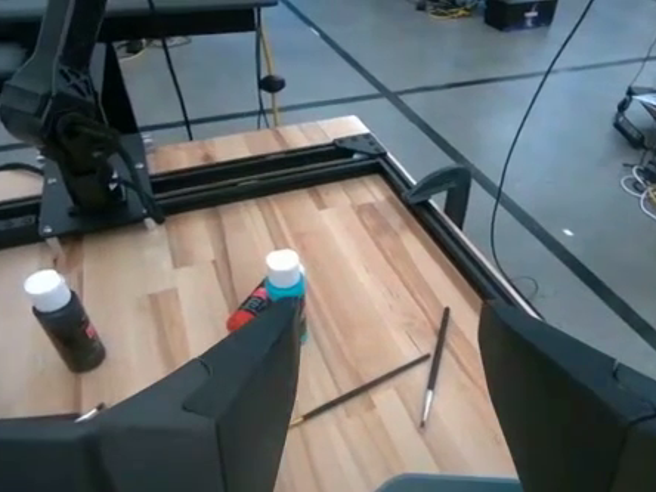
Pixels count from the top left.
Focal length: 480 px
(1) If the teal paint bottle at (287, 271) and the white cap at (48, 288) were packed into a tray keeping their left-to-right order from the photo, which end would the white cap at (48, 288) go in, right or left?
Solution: Left.
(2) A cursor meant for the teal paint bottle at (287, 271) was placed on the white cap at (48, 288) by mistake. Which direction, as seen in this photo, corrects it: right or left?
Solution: Right.
